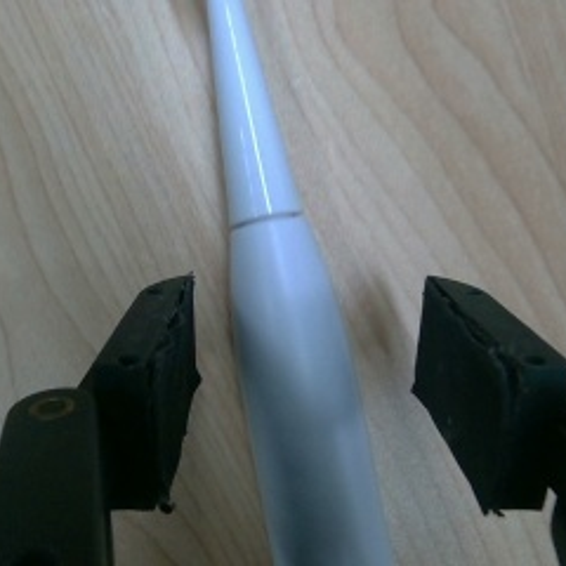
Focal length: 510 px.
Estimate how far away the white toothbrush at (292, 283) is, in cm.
11.6
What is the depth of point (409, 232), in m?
0.124
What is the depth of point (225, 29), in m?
0.117
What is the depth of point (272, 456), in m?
0.110
